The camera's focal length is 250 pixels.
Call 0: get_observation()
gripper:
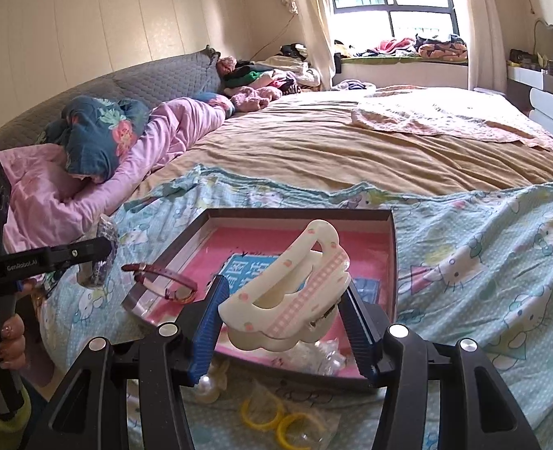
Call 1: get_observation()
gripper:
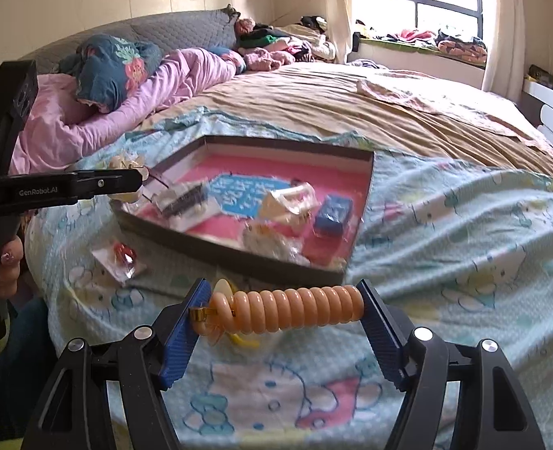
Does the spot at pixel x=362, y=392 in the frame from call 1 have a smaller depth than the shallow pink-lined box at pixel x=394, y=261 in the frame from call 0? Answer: Yep
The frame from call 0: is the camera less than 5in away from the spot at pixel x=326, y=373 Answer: Nope
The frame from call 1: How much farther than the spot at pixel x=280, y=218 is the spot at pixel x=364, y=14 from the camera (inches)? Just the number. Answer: 73.5
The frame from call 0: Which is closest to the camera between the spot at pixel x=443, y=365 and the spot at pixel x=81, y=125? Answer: spot at pixel x=443, y=365
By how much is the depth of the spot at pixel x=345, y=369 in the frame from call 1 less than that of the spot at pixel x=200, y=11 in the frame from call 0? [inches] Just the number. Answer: 63.2
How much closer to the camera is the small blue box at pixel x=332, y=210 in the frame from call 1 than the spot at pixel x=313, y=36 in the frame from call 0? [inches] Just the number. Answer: 69.0
